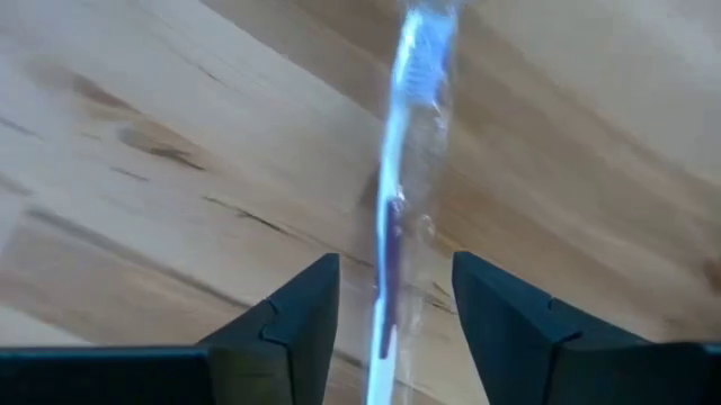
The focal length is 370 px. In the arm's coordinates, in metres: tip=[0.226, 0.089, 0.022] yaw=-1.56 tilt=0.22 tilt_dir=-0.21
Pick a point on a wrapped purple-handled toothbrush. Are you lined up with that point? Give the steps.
Wrapped purple-handled toothbrush: at (397, 203)
Going straight down, the gripper lands at: (390, 236)
Error right in the image ~ 0.002 m
Error up in the image ~ 0.013 m
Image right, in the arm's axes = (cos(yaw), sin(yaw)) = (cos(-1.56), sin(-1.56)) = (0.011, -1.000)
Image up, in the arm's axes = (-sin(yaw), cos(yaw)) = (1.000, 0.011)
Move = error right * image right + error up * image up = 0.002 * (0.011, -1.000) + 0.013 * (1.000, 0.011) = (0.013, -0.002) m
New position = tip + move = (0.226, 0.089) + (0.013, -0.002) = (0.239, 0.087) m
Length of the move = sqrt(0.013**2 + (-0.002)**2) = 0.013 m
Lined up (within 0.02 m)? 0.013 < 0.02, so yes
